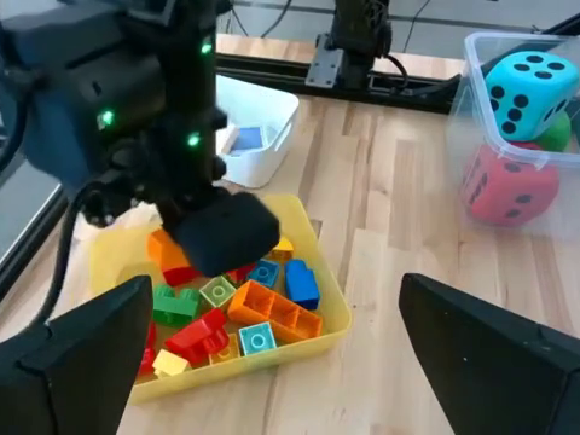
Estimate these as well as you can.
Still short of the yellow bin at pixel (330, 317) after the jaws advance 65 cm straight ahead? nope
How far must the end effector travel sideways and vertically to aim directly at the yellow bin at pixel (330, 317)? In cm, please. The move is 8.3 cm right and 18.7 cm down.
